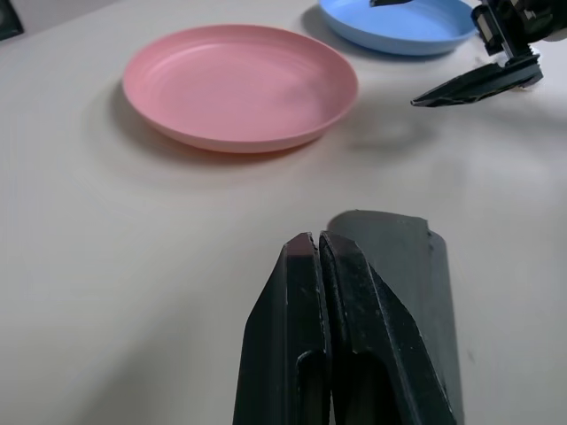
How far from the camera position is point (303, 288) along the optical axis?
0.068 meters

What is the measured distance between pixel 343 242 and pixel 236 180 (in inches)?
6.62

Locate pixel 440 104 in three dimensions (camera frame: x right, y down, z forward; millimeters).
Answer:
(110, -77, 242)

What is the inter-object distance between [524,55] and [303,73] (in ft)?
0.595

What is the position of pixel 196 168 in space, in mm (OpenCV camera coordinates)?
(-62, -32, 245)

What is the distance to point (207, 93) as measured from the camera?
0.308m

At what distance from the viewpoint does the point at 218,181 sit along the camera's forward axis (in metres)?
0.239

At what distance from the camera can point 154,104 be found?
0.291m

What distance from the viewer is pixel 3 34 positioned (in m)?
0.360

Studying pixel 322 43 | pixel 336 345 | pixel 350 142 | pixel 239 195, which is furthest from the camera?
pixel 322 43

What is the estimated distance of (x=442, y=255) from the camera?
20.1cm

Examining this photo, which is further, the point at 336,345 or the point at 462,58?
the point at 462,58

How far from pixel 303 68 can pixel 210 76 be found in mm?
91

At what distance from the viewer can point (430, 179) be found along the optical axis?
0.252 metres

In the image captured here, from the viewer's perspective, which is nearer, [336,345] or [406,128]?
[336,345]

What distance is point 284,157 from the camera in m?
0.259

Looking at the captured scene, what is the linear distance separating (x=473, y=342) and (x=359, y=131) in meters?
0.177

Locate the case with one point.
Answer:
(393, 266)
